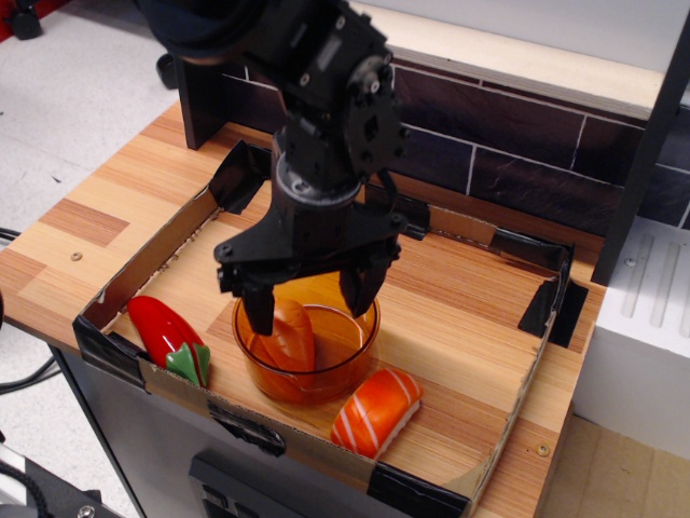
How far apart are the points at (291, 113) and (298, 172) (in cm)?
3.0
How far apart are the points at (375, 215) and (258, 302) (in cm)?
7.8
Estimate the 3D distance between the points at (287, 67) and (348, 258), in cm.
14.8
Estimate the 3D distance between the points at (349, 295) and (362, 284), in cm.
3.1
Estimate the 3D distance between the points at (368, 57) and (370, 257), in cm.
13.3
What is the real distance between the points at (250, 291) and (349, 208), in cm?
6.8
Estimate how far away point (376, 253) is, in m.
0.35
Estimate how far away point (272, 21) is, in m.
0.18
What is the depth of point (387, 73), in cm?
25.1
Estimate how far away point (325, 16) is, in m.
0.22
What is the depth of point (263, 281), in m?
0.34
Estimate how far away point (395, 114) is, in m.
0.28
